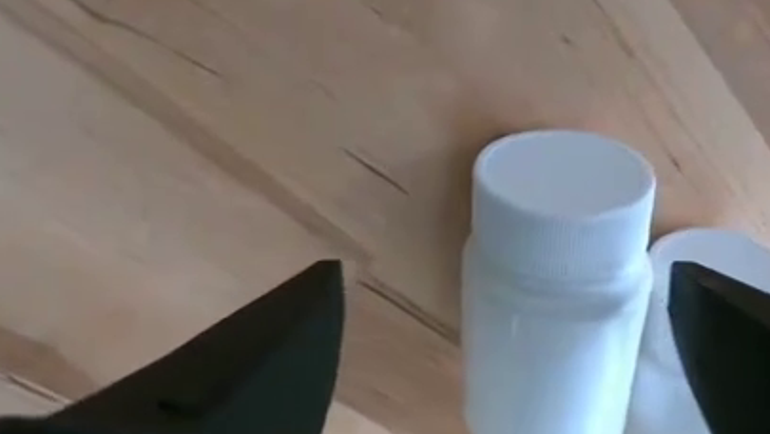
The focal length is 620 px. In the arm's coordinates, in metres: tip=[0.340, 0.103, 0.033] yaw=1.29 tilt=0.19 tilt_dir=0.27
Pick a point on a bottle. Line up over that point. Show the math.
Bottle: pixel (558, 273)
Where the gripper would land: (510, 254)
Offset right in the image ≈ 0.009 m
Offset up in the image ≈ -0.003 m
Image right, in the arm's axes = (cos(yaw), sin(yaw)) = (cos(1.29), sin(1.29)) = (0.277, 0.961)
Image up, in the arm's axes = (-sin(yaw), cos(yaw)) = (-0.961, 0.277)
Move = offset right * image right + offset up * image up = 0.009 * (0.277, 0.961) + (-0.003) * (-0.961, 0.277) = (0.005, 0.008) m
Target = tip + move = (0.340, 0.103) + (0.005, 0.008) = (0.345, 0.111) m
Distance to move = sqrt(0.005^2 + 0.008^2) = 0.009 m
Lined up before moving (within 0.02 m)? 0.009 < 0.02, so yes
